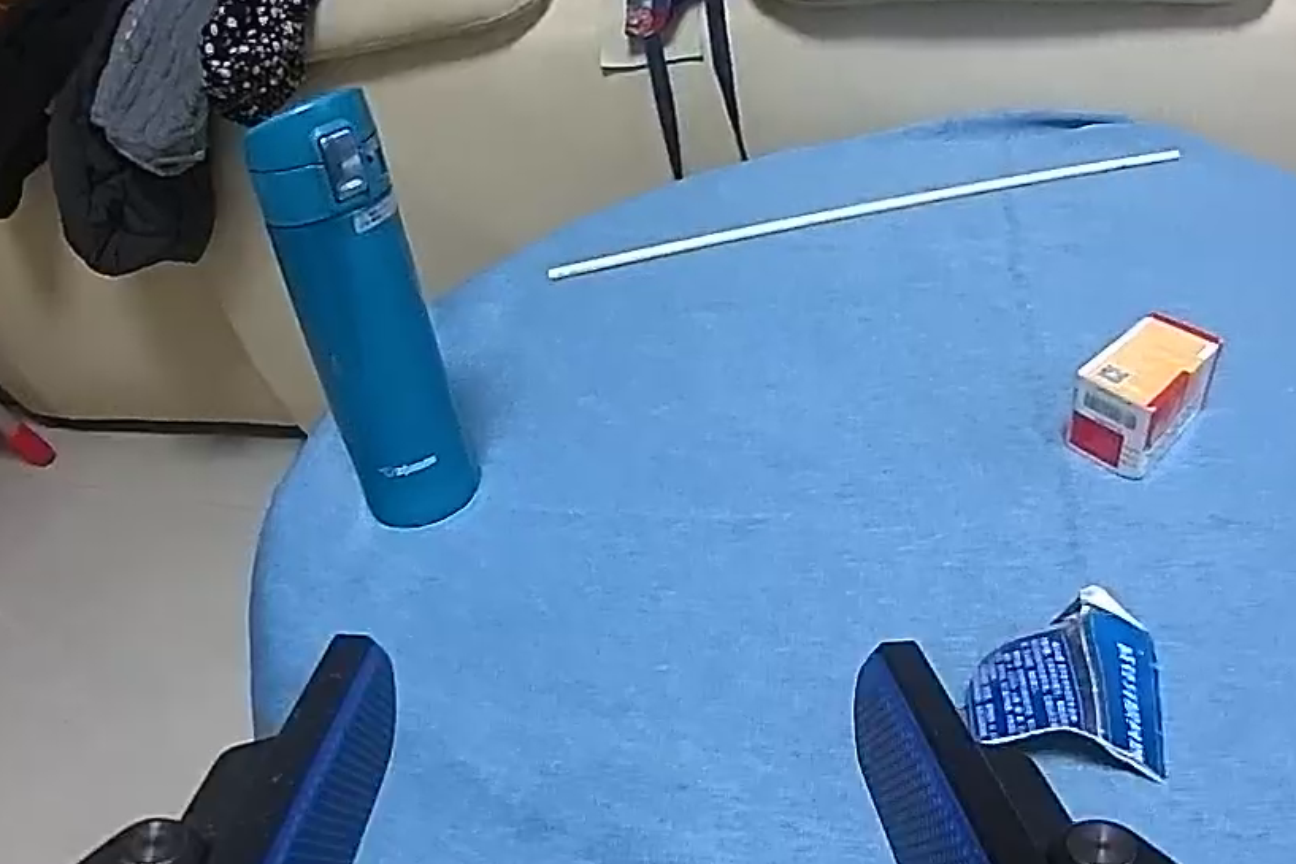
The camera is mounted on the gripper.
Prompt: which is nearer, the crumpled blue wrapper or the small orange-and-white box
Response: the crumpled blue wrapper

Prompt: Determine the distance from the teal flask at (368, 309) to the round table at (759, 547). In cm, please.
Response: 21 cm

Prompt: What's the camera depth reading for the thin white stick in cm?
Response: 75 cm

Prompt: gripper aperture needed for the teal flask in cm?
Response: 6 cm

